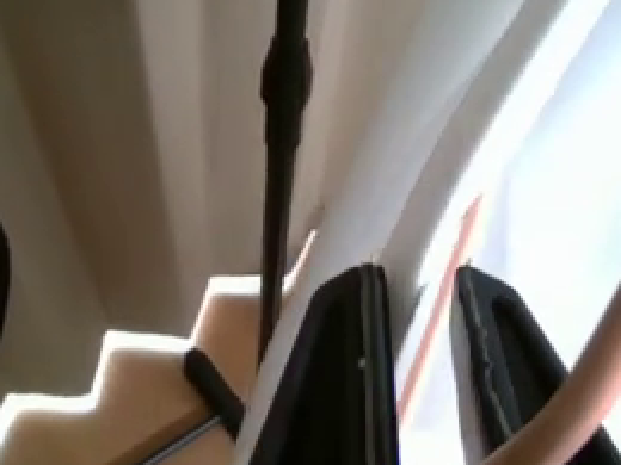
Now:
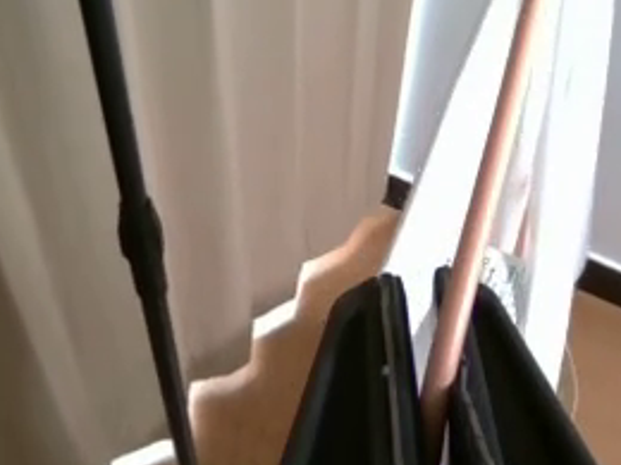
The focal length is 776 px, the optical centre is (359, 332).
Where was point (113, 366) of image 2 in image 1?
[237, 187]
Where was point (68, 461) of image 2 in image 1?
[165, 263]
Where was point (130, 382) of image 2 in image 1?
[249, 209]
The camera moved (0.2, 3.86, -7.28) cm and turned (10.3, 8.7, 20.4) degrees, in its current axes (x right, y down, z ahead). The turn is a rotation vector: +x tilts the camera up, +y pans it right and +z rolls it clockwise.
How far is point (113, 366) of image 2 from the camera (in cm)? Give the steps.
In image 1: (237, 187)
Lens distortion: small
Corrected for the turn = (237, 187) rotated by (-10.3, -8.7, -20.4) degrees = (97, 397)
Shift in y = 397 - 366 = 31 px
Pixels from centre = 397 - 332 = 65 px
Depth = (focal length · move down - pixels from centre · move ahead) / shift = (776 · 3.86 - 65 · (-7.28)) / 31 = (2995.36 - (-473.2)) / 31 = 3468.56 / 31 = 111.9 cm
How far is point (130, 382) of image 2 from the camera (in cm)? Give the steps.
In image 1: (249, 209)
Lens distortion: small
Corrected for the turn = (249, 209) rotated by (-10.3, -8.7, -20.4) degrees = (116, 413)
Shift in y = 413 - 382 = 31 px
Pixels from centre = 413 - 332 = 81 px
Depth = (focal length · move down - pixels from centre · move ahead) / shift = (776 · 3.86 - 81 · (-7.28)) / 31 = (2995.36 - (-589.68)) / 31 = 3585.04 / 31 = 115.6 cm
